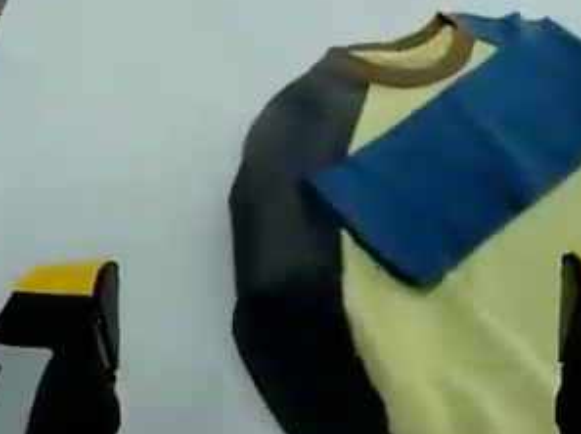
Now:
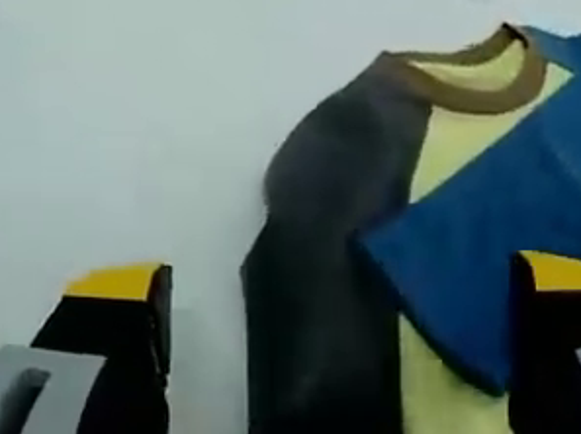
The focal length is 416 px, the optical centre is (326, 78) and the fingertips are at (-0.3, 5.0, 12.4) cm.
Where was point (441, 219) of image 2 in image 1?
[374, 164]
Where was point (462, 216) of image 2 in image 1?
[392, 161]
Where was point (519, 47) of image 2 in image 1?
[449, 31]
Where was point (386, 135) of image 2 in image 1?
[331, 109]
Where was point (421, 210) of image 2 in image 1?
[358, 158]
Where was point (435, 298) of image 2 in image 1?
[369, 217]
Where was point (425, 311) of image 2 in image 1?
[361, 226]
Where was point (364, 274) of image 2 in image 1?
[313, 202]
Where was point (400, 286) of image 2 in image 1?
[340, 209]
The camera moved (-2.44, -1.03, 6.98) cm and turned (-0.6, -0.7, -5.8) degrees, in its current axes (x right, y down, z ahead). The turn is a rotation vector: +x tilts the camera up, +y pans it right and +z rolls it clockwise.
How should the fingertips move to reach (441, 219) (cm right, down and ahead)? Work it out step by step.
Same point in image 1: (374, 164)
Lens distortion: too large to triangulate
Estimated depth ≈ 16.7 cm
Right of the camera ≈ 5.0 cm
Down from the camera ≈ 6.1 cm
From the fingertips = (right, down, depth) - fingertips = (5.0, 6.1, 16.7) - (-0.3, 5.0, 12.4) = (5.3, 1.1, 4.3) cm
Between the fingers? no
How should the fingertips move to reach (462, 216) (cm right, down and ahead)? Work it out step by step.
Same point in image 1: (392, 161)
Lens distortion: too large to triangulate
Estimated depth ≈ 16.9 cm
Right of the camera ≈ 6.0 cm
Down from the camera ≈ 6.1 cm
From the fingertips = (right, down, depth) - fingertips = (6.0, 6.1, 16.9) - (-0.3, 5.0, 12.4) = (6.3, 1.1, 4.5) cm
Between the fingers? no
